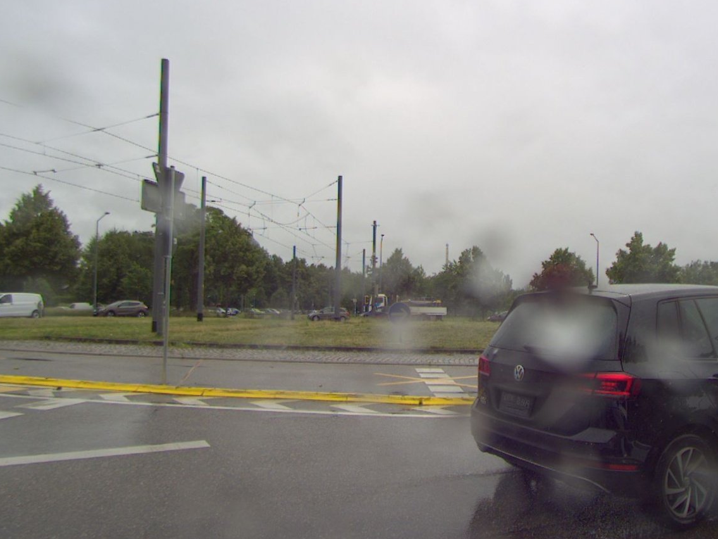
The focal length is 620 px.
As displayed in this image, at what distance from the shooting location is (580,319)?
3653 mm

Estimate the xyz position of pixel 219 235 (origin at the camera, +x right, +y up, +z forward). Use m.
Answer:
(-16.23, 3.71, 75.28)

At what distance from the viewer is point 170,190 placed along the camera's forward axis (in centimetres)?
995

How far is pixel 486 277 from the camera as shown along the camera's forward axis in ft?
244

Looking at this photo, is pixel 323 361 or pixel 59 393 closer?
pixel 59 393

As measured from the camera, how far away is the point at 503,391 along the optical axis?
3.84 metres

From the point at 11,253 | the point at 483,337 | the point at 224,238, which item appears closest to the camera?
the point at 483,337

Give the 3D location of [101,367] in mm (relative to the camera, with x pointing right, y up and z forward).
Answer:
(-4237, -1573, 10616)

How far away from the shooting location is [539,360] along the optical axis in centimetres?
368

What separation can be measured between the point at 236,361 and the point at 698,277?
54.4 ft

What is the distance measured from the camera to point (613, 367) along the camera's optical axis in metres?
3.55

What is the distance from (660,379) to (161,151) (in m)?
19.5

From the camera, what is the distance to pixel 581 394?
3.53 meters

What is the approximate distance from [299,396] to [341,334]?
25.9 feet

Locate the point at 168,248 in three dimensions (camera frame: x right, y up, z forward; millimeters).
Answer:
(-2861, 292, 9715)

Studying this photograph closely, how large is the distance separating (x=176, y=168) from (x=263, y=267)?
64.7m

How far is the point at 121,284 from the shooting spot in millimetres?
75295

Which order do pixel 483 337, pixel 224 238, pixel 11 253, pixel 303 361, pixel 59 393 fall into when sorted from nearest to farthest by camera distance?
pixel 483 337 → pixel 59 393 → pixel 303 361 → pixel 11 253 → pixel 224 238

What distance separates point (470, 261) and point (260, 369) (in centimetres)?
6622

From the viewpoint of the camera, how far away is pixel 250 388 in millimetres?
8575

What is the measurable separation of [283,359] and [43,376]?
14.8 feet

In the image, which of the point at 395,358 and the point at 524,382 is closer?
the point at 524,382

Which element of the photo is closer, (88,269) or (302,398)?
(302,398)
